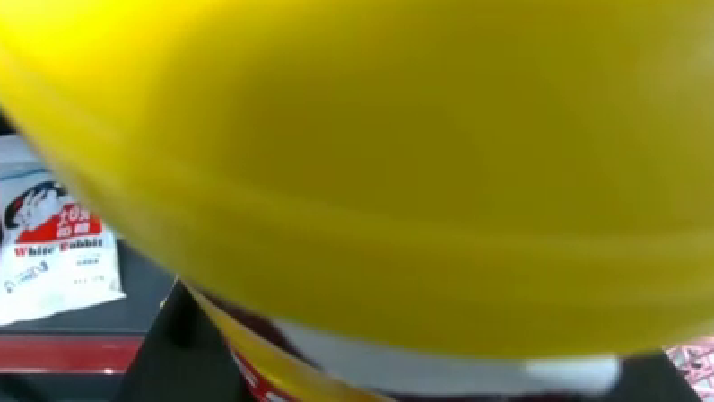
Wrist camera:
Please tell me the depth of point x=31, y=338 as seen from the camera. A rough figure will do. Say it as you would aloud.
Fifty-nine centimetres.
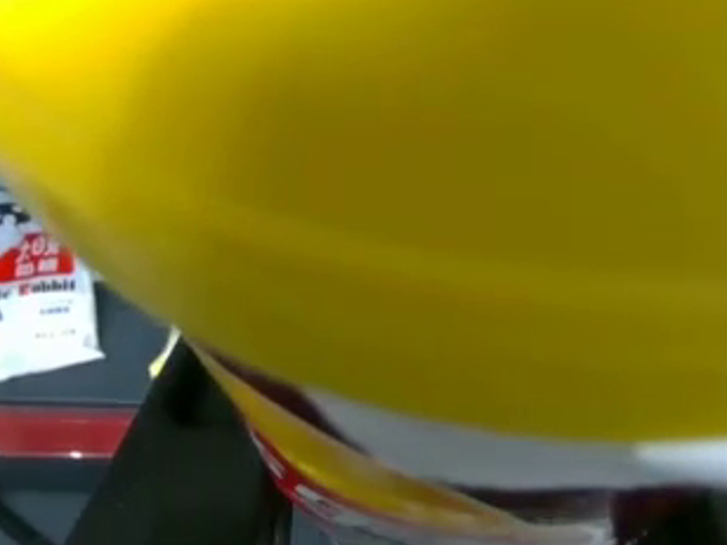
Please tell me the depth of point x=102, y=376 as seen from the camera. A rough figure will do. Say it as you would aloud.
Sixty-three centimetres.
